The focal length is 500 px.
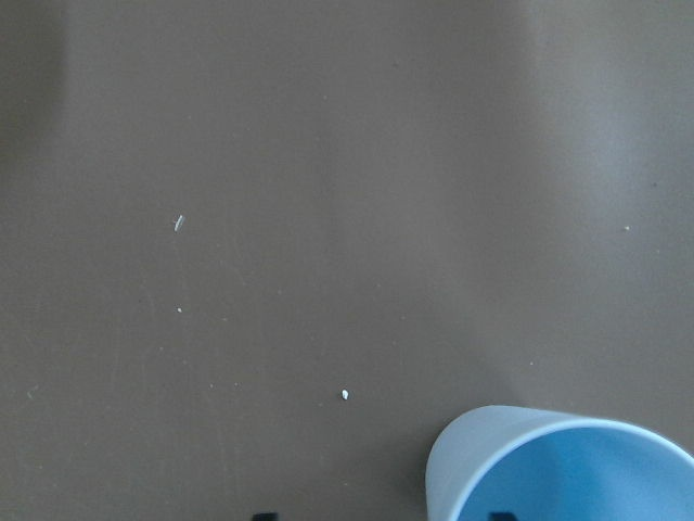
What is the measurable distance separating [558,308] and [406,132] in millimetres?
100

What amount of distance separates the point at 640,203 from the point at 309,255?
14.6 cm

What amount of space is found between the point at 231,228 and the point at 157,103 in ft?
0.21

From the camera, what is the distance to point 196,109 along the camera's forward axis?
0.22 metres

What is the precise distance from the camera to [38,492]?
0.659ft

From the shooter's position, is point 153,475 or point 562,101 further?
point 562,101

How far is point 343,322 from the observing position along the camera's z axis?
21.1cm

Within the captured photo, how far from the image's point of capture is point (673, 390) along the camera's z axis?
0.21 meters

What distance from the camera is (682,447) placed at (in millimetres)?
206

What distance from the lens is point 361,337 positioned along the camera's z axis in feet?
0.69

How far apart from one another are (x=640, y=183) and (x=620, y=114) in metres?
0.03

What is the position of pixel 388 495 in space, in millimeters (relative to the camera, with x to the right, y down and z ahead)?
(17, 93, 202)

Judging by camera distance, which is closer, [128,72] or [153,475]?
[153,475]

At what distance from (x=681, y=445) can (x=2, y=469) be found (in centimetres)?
27.7

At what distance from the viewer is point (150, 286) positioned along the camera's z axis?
0.21m

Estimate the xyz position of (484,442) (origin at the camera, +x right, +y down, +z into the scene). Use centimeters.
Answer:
(4.7, 6.1, 17.3)

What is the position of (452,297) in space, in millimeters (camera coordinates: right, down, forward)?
(44, 15, 213)

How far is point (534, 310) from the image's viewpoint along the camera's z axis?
21.3 cm

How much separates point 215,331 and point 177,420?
39 millimetres

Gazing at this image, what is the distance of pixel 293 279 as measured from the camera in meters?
0.21
